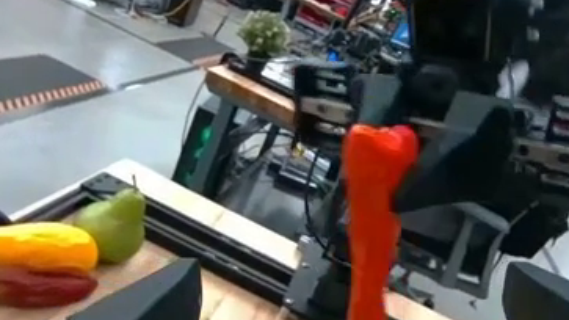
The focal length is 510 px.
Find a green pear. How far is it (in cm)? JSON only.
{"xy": [116, 223], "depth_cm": 59.3}
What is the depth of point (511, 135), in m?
0.29
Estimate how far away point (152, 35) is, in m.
5.09
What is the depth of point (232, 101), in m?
1.69
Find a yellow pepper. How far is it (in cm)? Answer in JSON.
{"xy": [39, 245], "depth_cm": 52.0}
